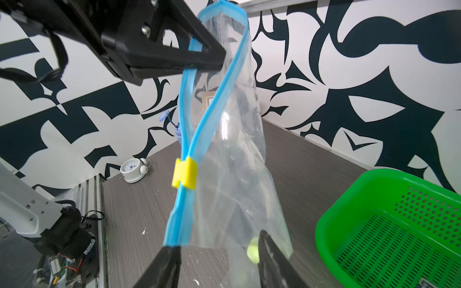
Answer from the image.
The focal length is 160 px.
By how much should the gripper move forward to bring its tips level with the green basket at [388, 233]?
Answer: 161 mm
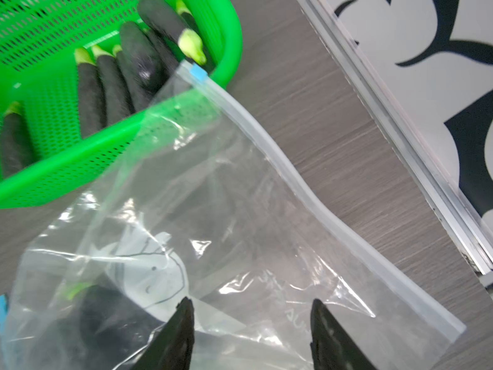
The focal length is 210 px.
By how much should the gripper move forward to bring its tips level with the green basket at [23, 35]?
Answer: 272 mm
